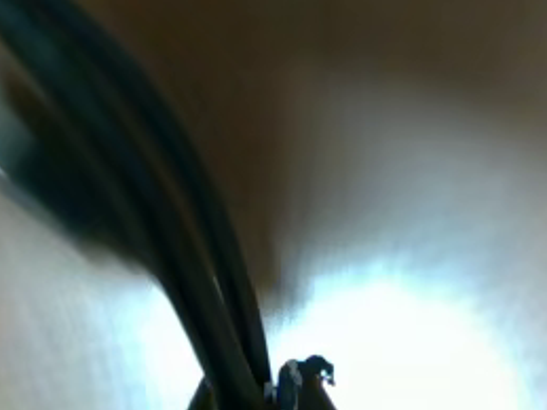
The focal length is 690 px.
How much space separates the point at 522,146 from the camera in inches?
4.11

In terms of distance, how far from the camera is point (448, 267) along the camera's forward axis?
11.2 cm

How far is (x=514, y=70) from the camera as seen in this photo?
10.0cm

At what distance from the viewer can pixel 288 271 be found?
11.3 cm

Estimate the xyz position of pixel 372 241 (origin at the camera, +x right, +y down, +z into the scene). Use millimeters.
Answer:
(16, 6, 110)

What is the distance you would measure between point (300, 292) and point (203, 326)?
0.017 meters

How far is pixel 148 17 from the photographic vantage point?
99 millimetres

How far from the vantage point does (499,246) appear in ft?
0.362

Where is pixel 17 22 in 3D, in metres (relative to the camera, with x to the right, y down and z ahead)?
(-0.038, -0.027, 0.099)

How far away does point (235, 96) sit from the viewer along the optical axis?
0.103 m

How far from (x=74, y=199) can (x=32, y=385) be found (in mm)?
37

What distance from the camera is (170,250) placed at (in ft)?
0.364

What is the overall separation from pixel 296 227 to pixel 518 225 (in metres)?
0.035

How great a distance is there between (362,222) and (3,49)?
0.061 meters

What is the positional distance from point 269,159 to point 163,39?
0.079ft

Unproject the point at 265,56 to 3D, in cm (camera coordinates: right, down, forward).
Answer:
(-0.1, -2.2, 10.0)

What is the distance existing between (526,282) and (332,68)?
4.7 centimetres

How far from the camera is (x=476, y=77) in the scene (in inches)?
3.97
